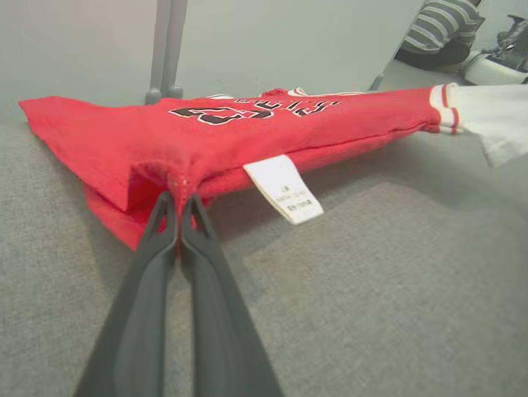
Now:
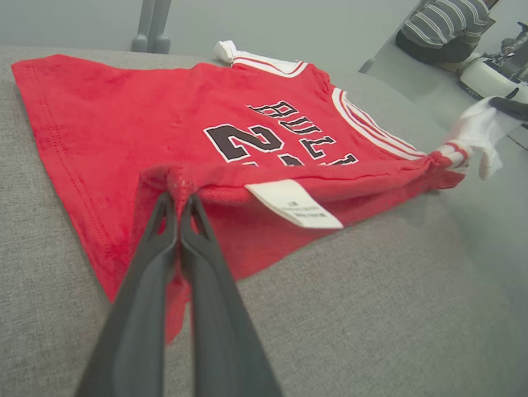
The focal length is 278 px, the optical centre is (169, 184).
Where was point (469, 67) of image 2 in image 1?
[471, 66]
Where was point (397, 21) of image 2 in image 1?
[399, 35]
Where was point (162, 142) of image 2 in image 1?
hidden
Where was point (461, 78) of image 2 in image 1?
[466, 77]
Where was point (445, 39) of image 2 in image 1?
[441, 43]
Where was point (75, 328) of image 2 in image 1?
out of view
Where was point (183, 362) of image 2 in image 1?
out of view
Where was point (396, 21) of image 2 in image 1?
[398, 35]
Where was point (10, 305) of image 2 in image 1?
out of view
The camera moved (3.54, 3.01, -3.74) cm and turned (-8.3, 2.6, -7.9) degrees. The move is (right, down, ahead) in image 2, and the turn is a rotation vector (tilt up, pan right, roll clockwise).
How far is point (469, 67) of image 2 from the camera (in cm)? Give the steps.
Same point in image 1: (471, 66)
Lens distortion: too large to triangulate
Depth: about 190.3 cm
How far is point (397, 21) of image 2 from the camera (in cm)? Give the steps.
Same point in image 1: (399, 35)
Lens distortion: too large to triangulate
Depth: about 87.9 cm
